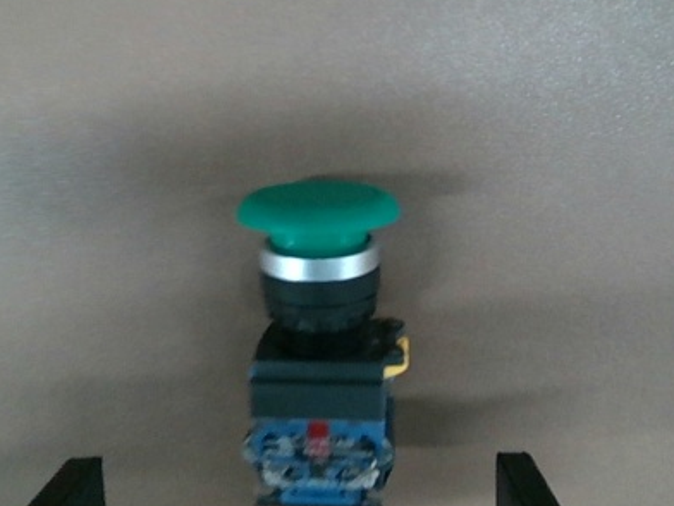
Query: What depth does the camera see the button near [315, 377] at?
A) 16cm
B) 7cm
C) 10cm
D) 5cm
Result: A) 16cm
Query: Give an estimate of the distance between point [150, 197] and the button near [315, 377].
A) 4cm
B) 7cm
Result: B) 7cm
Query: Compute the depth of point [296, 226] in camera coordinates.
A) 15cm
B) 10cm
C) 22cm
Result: A) 15cm
